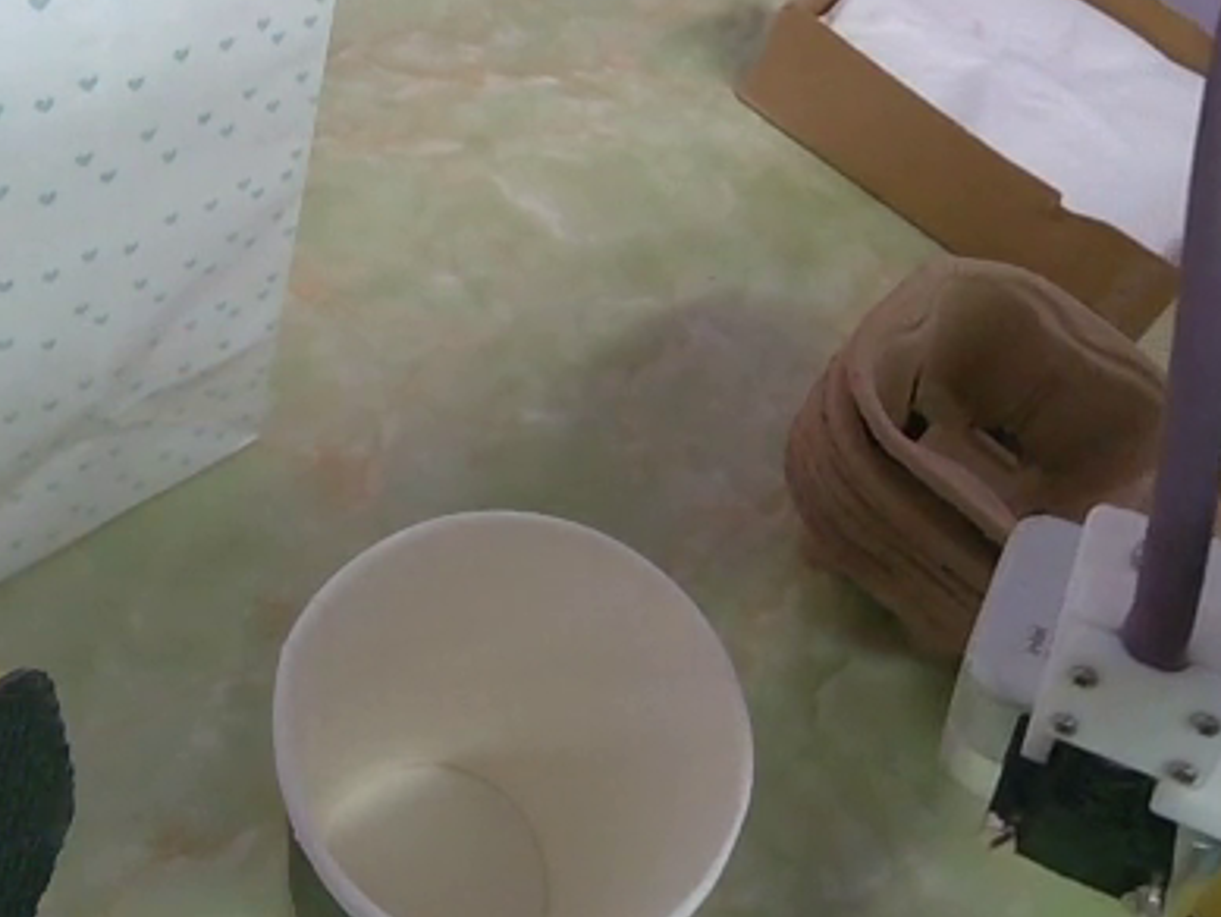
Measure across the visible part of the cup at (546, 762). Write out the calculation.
Real size: about 8.6 cm
Edge pixels: (281, 789), (750, 742)
Size in the image = sqrt((750 - 281)^2 + (789 - 742)^2) = 471 px
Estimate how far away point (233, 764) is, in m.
0.310
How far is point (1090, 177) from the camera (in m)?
0.550
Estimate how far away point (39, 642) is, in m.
0.316
